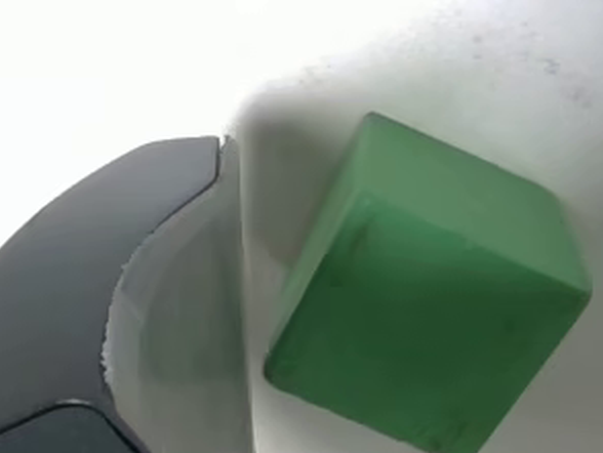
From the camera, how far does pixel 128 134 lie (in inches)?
6.39

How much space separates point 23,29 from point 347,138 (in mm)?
68

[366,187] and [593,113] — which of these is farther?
[593,113]

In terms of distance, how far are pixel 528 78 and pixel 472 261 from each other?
0.048 metres

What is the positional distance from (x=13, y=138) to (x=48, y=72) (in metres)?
0.018

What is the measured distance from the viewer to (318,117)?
15.7 cm

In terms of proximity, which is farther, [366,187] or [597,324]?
[597,324]

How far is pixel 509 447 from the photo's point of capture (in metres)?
0.187

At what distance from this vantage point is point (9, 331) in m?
0.081

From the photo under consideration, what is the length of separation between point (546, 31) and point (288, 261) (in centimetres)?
6.8

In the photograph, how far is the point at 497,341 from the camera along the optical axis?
122 mm

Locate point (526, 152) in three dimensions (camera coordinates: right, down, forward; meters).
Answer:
(0.042, -0.014, 0.156)

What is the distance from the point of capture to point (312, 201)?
6.50 inches

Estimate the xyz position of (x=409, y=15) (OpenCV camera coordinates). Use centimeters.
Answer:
(1.9, -3.8, 14.6)

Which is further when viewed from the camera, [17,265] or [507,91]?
[507,91]

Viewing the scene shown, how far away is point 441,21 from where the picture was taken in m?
0.146

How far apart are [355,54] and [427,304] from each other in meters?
0.054

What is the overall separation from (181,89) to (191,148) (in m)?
0.047

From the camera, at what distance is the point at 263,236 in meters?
0.170

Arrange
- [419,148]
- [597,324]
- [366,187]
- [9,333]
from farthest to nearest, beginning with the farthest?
1. [597,324]
2. [419,148]
3. [366,187]
4. [9,333]

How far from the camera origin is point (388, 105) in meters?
0.154

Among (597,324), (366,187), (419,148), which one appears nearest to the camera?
(366,187)

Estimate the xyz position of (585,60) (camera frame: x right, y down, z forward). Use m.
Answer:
(0.050, -0.030, 0.147)
